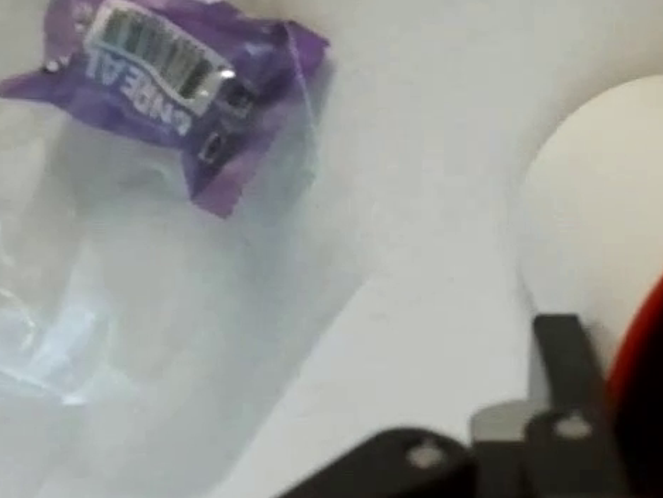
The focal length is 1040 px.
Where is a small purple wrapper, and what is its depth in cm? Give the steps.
Location: (181, 74)
Edges: (45, 12), (280, 131)
Span in pixels = √((280 − 45)² + (131 − 12)²) = 263 px
True span ≈ 5.9 cm
Depth = focal length × true span ÷ span in pixels = 1040 × 5.9 ÷ 263 = 23.3 cm
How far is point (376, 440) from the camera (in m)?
0.125
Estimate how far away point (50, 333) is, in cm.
26.6
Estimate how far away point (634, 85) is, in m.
0.241
